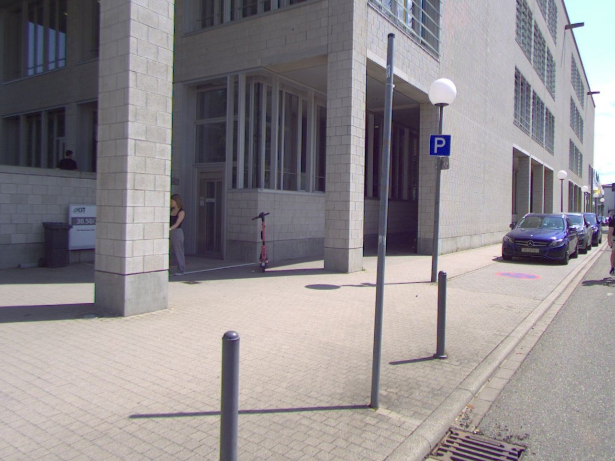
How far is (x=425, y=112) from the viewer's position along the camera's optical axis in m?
14.9

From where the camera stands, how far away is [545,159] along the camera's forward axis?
106 ft

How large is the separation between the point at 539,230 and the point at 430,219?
320 cm

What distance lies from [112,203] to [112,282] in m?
0.95

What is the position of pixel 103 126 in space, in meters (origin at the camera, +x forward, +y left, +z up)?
(6.08, 2.58, 1.27)

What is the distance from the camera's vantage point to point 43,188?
1047cm

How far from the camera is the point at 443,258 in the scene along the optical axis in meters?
13.6

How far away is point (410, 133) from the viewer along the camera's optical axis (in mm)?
20391

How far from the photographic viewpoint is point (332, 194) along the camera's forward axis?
34.5ft

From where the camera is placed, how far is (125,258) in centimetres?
588

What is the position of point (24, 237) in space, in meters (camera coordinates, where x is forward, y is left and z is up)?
(10.19, 5.92, -0.13)

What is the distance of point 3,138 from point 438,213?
57.0 ft

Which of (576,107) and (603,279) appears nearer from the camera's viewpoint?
(603,279)

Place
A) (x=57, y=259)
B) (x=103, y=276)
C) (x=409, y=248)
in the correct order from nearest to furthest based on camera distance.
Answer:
(x=103, y=276) → (x=57, y=259) → (x=409, y=248)

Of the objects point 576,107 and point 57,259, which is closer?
point 57,259

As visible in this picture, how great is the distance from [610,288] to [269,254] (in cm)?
757

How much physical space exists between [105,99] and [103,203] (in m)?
1.27

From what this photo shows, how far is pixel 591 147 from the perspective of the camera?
6729 cm

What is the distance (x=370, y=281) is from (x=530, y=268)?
5261mm

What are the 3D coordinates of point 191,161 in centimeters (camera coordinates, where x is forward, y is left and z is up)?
(1370, 332, 190)

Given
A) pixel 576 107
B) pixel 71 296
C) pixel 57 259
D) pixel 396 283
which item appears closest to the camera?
pixel 71 296

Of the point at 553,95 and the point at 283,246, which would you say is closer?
the point at 283,246

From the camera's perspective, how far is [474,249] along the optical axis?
57.0 feet
